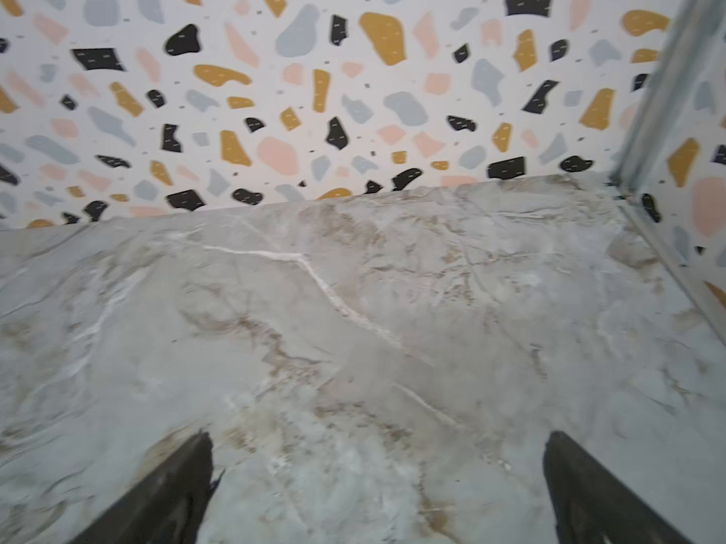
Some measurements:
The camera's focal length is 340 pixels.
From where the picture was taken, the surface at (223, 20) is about 0.37 m away.
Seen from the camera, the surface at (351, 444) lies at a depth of 0.29 m.
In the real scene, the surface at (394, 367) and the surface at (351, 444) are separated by 0.07 m, point to point.
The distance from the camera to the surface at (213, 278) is 0.43 m.
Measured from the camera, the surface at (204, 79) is 0.42 m away.
